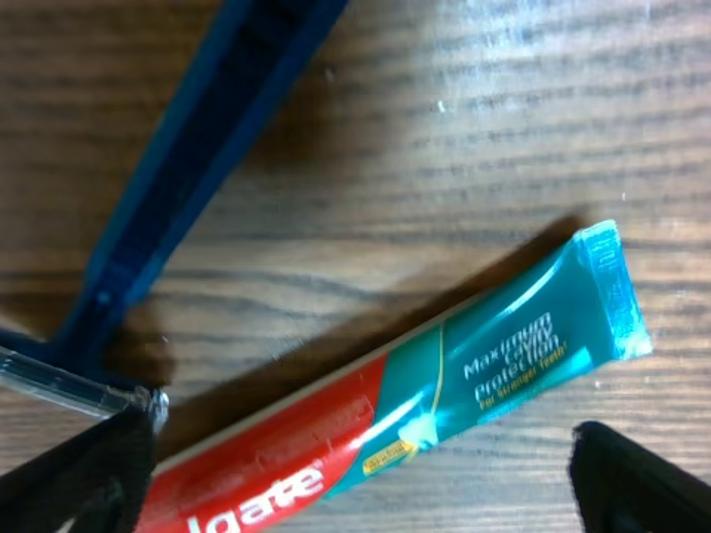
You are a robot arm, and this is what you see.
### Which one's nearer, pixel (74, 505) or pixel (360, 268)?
pixel (74, 505)

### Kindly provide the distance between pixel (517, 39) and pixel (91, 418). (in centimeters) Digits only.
12.0

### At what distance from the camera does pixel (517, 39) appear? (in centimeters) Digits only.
7.9

